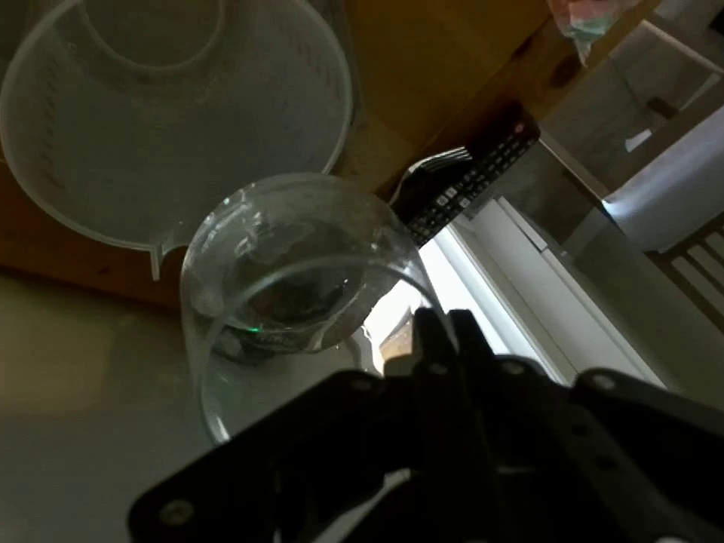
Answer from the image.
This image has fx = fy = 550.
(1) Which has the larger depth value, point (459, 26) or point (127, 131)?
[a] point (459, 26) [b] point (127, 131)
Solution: [a] point (459, 26)
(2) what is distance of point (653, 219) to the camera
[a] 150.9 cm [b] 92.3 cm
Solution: [a] 150.9 cm
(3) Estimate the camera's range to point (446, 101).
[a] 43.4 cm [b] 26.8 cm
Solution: [a] 43.4 cm
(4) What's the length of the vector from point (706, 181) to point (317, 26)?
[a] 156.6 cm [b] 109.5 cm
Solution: [a] 156.6 cm
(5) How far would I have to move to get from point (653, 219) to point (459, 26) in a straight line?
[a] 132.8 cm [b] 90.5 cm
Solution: [a] 132.8 cm
